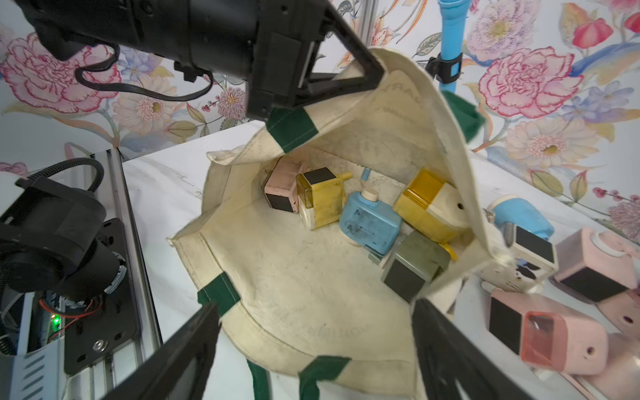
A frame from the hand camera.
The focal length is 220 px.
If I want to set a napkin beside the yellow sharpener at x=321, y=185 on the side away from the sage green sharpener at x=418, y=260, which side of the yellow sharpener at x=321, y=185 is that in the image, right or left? left
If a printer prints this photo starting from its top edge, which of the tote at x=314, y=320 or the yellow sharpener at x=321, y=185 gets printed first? the yellow sharpener
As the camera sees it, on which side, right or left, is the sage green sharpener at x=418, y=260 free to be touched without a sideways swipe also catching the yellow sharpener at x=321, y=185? right
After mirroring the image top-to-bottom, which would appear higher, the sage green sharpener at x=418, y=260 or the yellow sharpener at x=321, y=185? the sage green sharpener
